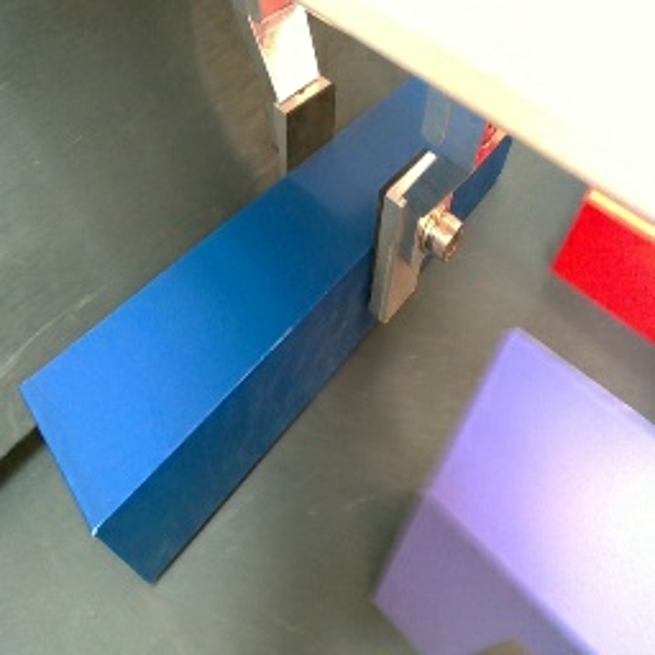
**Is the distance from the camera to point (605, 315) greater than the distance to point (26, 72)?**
Yep.

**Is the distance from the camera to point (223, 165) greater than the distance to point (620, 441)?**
Yep.

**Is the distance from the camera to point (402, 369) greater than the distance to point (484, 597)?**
Yep.

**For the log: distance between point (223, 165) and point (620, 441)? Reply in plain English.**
~0.144 meters

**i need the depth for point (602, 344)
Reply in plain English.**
0.154 meters, roughly.

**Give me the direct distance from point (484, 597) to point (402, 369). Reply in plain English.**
Around 0.088 meters.

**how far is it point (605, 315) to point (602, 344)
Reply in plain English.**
Around 0.012 meters.

